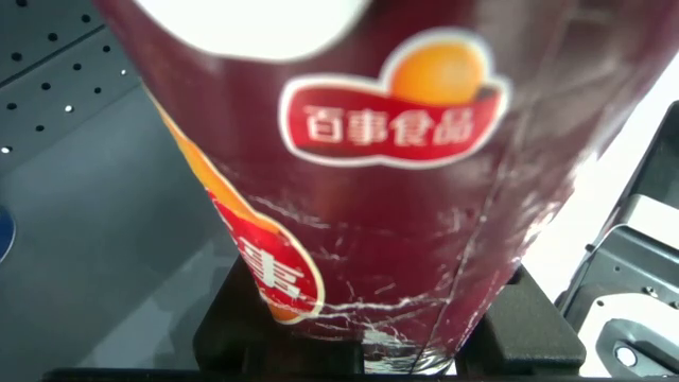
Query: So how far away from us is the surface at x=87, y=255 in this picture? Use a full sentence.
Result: The image puts the surface at x=87, y=255 at a depth of 242 mm.
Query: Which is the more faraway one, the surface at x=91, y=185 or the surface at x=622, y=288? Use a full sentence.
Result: Between the surface at x=91, y=185 and the surface at x=622, y=288, the more distant from the lens is the surface at x=622, y=288.
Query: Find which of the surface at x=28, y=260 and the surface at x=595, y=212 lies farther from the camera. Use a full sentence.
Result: Between the surface at x=28, y=260 and the surface at x=595, y=212, the one lying at greater depth is the surface at x=595, y=212.
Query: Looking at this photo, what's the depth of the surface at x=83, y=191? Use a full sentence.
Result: From the viewpoint of this photo, the surface at x=83, y=191 is 259 mm away.
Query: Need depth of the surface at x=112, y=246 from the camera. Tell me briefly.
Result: The surface at x=112, y=246 sits 247 mm from the camera.
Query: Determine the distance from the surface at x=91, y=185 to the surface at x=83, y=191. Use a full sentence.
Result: The segment joining the surface at x=91, y=185 and the surface at x=83, y=191 has a length of 7 mm.
